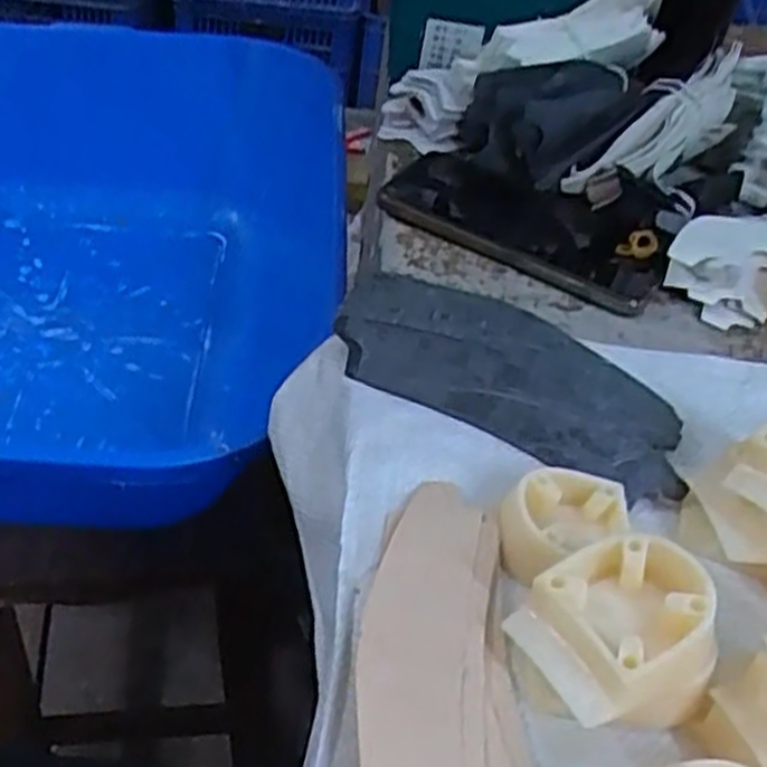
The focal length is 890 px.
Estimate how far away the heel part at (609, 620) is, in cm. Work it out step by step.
Edges: (502, 628), (714, 628)
True size ~ 7.1 cm
Size in pixels = 714 - 502 = 212 px
Depth = focal length * true size / size in pixels = 890 * 7.1 / 212 = 29.8 cm
